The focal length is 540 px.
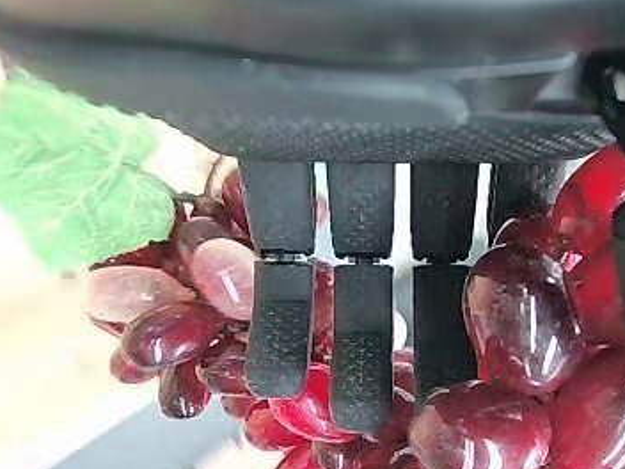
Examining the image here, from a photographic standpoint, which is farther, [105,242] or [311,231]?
[105,242]

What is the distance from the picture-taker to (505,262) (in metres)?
0.089

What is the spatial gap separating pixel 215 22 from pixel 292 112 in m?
0.016

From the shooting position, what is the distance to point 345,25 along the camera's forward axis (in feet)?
0.175

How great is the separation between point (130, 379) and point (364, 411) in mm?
80

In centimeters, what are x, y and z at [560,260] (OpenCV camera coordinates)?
(4.3, 0.4, 8.8)

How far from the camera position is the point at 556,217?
8.9 cm

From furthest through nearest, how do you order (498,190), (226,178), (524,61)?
(226,178) → (498,190) → (524,61)

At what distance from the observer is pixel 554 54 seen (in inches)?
2.12

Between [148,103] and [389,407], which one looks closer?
[148,103]

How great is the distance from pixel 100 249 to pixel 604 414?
0.485 ft

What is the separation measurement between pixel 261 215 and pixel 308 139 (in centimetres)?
4.4

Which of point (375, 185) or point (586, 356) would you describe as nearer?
point (586, 356)

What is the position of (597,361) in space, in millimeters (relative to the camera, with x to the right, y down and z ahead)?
(46, 20, 79)

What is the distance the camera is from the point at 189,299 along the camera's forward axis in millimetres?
158

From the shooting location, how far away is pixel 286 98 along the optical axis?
66 mm

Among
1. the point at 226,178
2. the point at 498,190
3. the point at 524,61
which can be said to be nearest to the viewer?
the point at 524,61

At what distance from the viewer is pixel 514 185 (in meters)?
0.106

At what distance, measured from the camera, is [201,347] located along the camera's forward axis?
156 millimetres

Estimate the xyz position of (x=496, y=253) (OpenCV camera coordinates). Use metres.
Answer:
(0.033, 0.003, 0.094)

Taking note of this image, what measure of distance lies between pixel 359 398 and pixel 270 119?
0.223 ft

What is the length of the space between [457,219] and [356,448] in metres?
0.064

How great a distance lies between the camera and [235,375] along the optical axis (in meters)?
0.153
